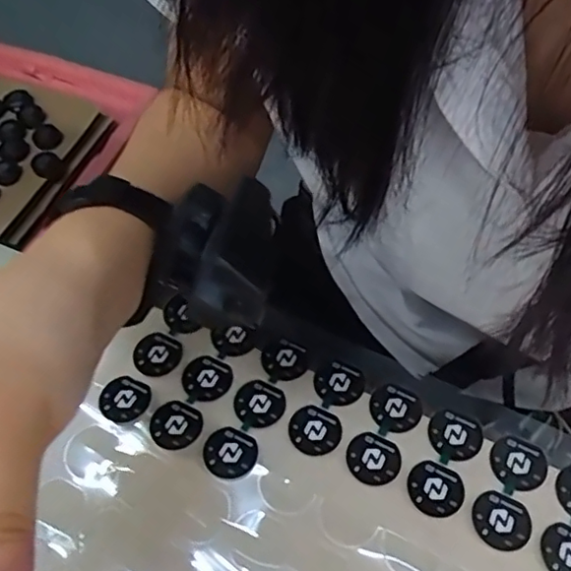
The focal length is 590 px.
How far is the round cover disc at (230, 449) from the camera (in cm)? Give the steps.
Opposite edges: (202, 453), (258, 453)
True span ≈ 2.5 cm
Span in the image = 258 - 202 = 56 px
Distance from the camera = focal length · true span / span in the image = 590 · 2.5 / 56 = 26.3 cm
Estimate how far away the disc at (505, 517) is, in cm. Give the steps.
Opposite edges: (500, 493), (500, 551)
True span ≈ 2.4 cm
Span in the image = 551 - 493 = 58 px
Distance from the camera = focal length · true span / span in the image = 590 · 2.4 / 58 = 24.4 cm
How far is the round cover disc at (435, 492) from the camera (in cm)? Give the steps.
Opposite edges: (407, 489), (464, 489)
True span ≈ 2.5 cm
Span in the image = 464 - 407 = 57 px
Distance from the camera = focal length · true span / span in the image = 590 · 2.5 / 57 = 25.9 cm
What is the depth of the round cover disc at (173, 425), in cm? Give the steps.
Opposite edges: (149, 425), (203, 425)
True span ≈ 2.5 cm
Span in the image = 203 - 149 = 54 px
Distance from the camera = focal length · true span / span in the image = 590 · 2.5 / 54 = 27.3 cm
